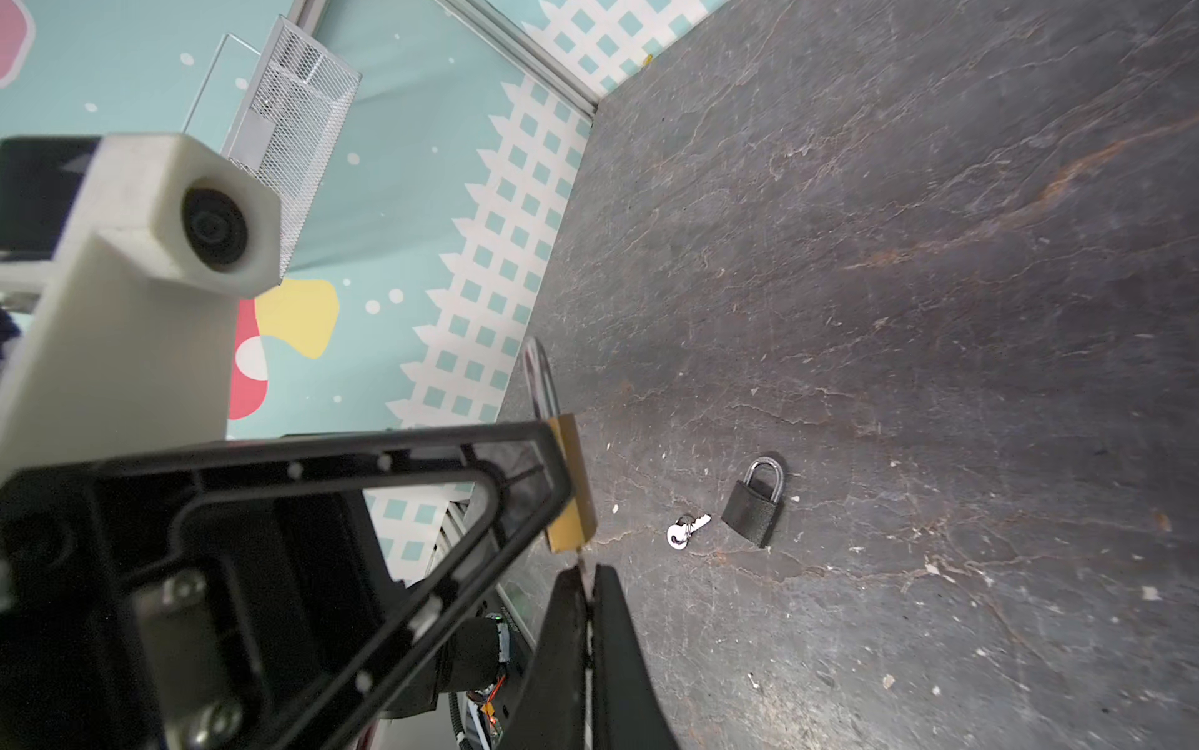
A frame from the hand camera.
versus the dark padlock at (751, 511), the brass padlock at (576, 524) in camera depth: closer
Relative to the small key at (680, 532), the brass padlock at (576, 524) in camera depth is closer.
